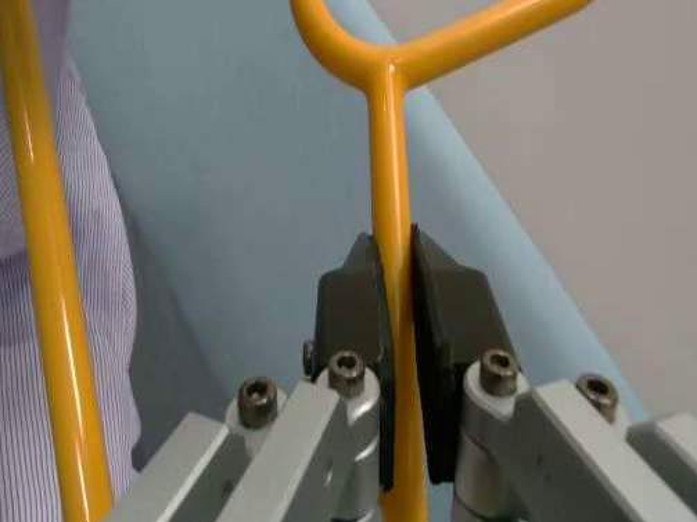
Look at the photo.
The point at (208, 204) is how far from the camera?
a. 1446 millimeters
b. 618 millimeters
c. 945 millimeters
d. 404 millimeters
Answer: b. 618 millimeters
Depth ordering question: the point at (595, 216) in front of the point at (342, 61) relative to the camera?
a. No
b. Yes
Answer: a. No
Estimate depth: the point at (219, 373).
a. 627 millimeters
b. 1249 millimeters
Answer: a. 627 millimeters
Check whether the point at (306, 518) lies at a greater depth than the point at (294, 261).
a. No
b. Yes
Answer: a. No
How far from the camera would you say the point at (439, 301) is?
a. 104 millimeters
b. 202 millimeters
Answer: a. 104 millimeters
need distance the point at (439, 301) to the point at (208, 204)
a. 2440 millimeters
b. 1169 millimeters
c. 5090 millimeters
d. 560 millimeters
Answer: d. 560 millimeters
